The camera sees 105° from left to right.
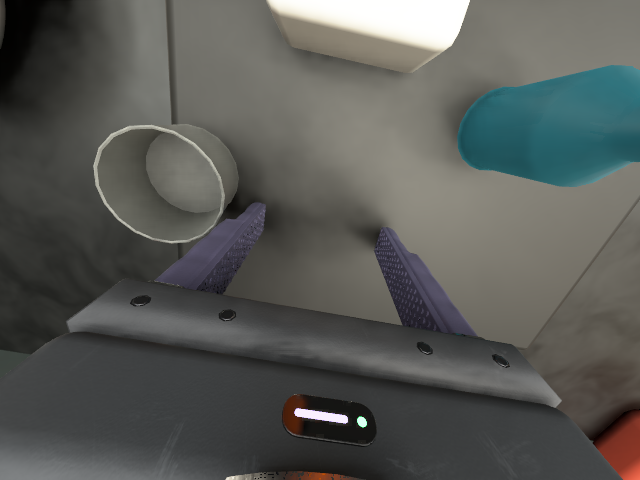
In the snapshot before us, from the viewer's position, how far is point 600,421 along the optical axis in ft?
1.139

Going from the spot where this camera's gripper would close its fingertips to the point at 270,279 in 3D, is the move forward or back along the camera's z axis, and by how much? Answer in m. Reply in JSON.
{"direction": "forward", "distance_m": 0.028}

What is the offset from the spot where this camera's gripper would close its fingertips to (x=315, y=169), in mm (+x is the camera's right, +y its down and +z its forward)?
(-5, -46, -15)

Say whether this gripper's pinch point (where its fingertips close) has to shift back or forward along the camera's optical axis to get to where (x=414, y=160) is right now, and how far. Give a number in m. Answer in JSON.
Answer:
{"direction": "back", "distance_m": 0.020}

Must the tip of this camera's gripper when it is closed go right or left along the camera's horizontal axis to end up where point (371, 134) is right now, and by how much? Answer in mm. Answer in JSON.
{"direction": "right", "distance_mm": 37}

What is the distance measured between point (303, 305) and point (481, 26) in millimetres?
250

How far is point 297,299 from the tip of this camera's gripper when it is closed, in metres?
0.082

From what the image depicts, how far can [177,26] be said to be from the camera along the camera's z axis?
159mm

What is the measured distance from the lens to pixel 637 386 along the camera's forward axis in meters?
0.317

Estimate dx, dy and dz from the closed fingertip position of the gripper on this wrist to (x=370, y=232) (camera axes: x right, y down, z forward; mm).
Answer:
(42, 3, 5)

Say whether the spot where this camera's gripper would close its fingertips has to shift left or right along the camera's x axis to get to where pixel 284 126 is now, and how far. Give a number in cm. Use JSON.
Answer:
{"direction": "left", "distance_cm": 2.8}

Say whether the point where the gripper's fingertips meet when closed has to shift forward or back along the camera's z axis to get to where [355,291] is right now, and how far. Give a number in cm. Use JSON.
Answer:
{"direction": "forward", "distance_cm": 3.1}

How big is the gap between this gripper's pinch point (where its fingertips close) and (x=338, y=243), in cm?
2.2

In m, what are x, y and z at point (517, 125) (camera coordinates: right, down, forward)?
(0.101, -0.059, 0.126)

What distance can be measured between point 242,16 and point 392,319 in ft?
0.894

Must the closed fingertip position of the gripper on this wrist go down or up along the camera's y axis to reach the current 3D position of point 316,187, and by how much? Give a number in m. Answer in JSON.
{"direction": "up", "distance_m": 0.033}

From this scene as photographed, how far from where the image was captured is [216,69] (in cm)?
16.8

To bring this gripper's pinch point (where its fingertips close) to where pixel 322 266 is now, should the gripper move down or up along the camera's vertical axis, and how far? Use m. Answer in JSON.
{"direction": "down", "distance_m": 0.034}

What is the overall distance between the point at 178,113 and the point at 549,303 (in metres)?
0.365

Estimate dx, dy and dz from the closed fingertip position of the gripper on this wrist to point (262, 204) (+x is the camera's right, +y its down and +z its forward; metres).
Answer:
(-0.048, -0.019, -0.011)
